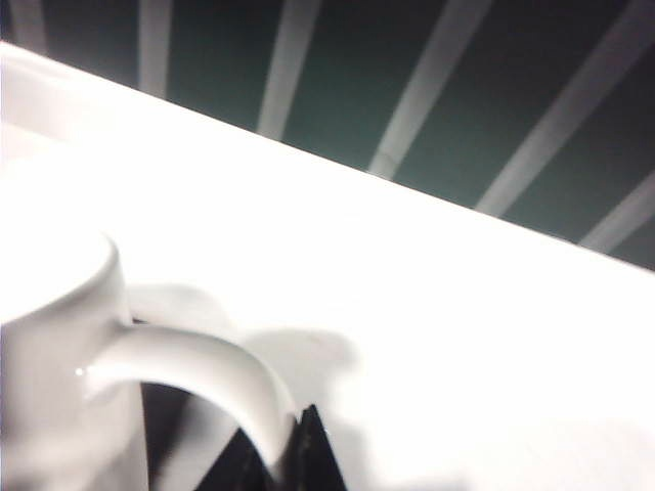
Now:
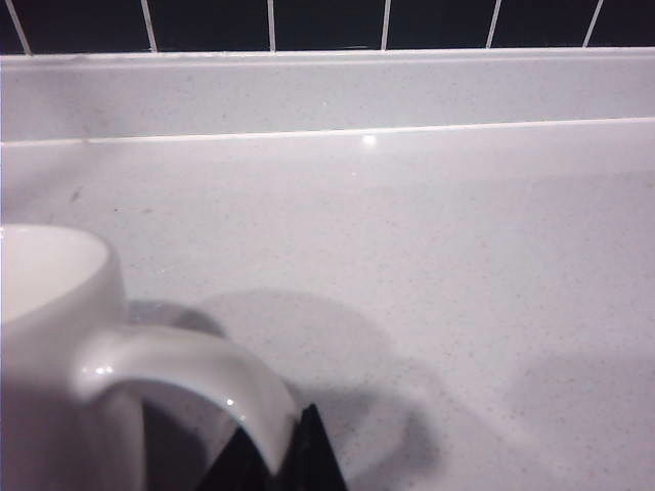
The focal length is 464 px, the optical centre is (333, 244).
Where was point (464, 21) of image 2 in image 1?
out of view
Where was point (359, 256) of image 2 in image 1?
out of view
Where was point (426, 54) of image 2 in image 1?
[633, 279]
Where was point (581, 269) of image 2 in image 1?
out of view
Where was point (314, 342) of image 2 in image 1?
out of view
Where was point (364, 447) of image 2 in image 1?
out of view
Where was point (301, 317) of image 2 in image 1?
out of view
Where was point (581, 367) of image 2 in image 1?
out of view
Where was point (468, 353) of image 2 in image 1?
out of view
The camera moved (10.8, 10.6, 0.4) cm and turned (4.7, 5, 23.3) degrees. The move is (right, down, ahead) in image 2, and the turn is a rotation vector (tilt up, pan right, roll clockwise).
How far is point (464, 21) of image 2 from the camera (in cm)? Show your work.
In image 1: out of view, so can't triangulate
Estimated depth ≈ 32.5 cm
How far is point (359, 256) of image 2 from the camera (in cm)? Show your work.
In image 1: out of view, so can't triangulate
Estimated depth ≈ 25.0 cm
